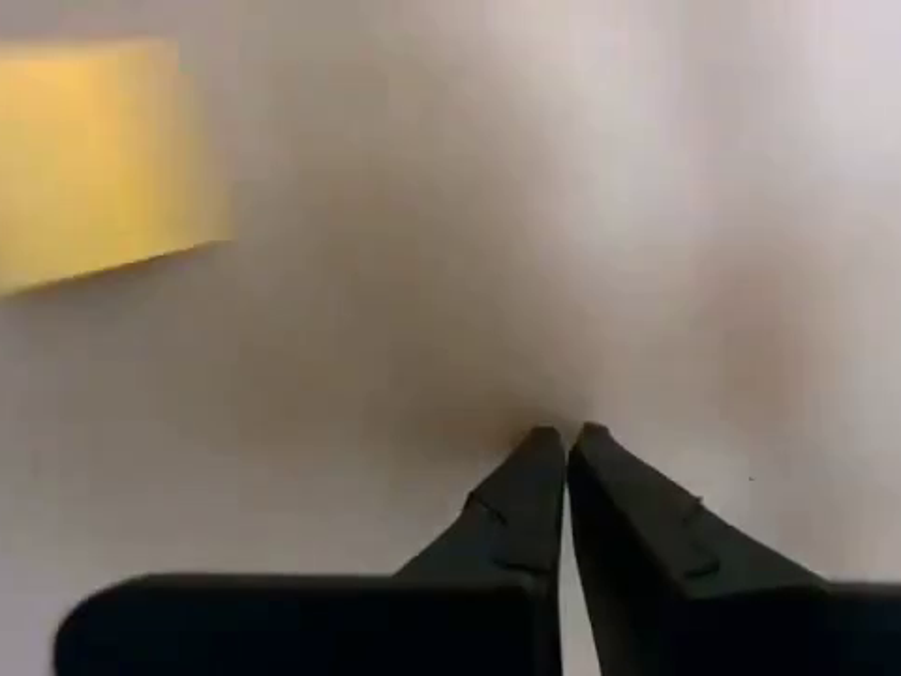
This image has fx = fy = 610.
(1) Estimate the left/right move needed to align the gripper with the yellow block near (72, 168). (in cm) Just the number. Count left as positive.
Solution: +7.3
